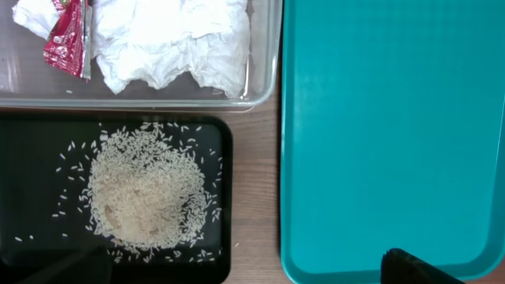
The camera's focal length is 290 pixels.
in-plane offset from the gripper axis to the red wrapper @ (67, 45) ... 16 cm left; 5 cm up
the red wrapper @ (67, 45) camera distance ... 25 cm
the black tray @ (27, 137) left-right relation to gripper ... left
